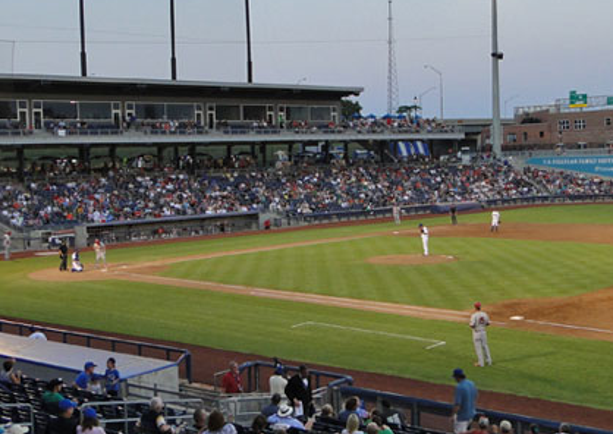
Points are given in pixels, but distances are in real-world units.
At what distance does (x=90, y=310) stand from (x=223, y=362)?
29.7 feet

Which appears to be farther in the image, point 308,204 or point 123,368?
point 308,204

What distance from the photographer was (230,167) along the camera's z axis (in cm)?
7016

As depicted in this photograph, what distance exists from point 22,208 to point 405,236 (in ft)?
79.2

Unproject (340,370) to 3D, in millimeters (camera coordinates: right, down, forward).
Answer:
(802, 3566, 19523)

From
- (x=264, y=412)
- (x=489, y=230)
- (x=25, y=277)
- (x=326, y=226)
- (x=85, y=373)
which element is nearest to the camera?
(x=264, y=412)

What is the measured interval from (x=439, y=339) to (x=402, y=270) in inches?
472

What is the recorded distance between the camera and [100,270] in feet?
126

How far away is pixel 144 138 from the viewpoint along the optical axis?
204 feet

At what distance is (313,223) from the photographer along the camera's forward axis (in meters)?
60.1

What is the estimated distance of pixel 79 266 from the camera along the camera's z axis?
3760 centimetres

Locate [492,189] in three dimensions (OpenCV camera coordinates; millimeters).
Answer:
(15900, -2321, 72152)

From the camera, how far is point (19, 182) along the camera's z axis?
2301 inches

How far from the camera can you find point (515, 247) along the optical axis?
40.6 m

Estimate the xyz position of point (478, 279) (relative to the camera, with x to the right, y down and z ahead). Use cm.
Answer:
(645, 233, 3147)

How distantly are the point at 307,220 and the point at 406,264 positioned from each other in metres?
24.9

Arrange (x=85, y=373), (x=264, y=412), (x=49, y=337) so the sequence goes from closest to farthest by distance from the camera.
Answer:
(x=264, y=412)
(x=85, y=373)
(x=49, y=337)

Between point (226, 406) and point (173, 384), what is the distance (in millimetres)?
1934

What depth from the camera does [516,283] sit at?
30.2m

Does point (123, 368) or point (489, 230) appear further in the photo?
point (489, 230)

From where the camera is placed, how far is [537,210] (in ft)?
211

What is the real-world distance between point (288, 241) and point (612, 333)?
28.1m

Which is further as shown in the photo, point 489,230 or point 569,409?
point 489,230
